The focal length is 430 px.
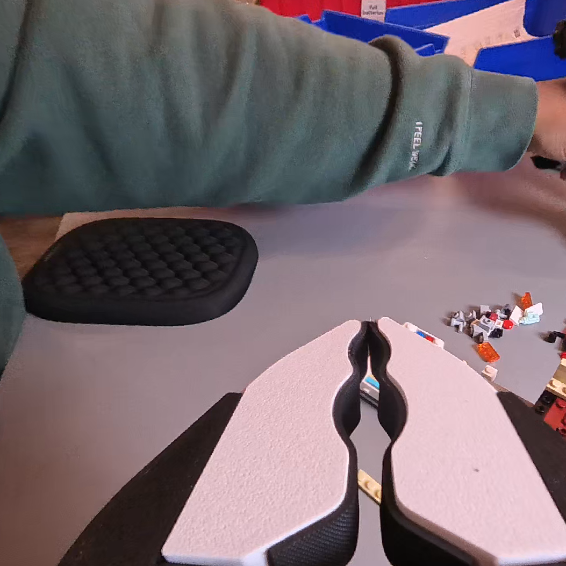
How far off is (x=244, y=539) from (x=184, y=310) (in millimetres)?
303

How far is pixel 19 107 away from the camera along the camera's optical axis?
12.50 inches

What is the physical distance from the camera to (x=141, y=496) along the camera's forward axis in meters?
0.074

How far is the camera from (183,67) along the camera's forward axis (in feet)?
1.073

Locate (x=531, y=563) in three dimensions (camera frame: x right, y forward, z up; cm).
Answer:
(3.6, 5.1, -4.1)

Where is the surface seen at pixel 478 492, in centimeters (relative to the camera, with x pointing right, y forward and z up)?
(3.3, 6.3, -3.6)

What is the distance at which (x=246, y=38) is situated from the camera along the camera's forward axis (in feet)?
1.091

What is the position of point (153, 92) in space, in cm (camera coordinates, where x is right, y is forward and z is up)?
(-7.6, 32.8, 11.6)

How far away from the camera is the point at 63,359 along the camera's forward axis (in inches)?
14.03

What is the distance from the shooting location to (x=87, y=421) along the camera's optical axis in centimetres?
30.7

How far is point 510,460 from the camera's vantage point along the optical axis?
0.223 feet

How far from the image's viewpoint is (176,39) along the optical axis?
0.325 metres

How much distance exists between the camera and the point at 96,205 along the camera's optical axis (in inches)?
14.98
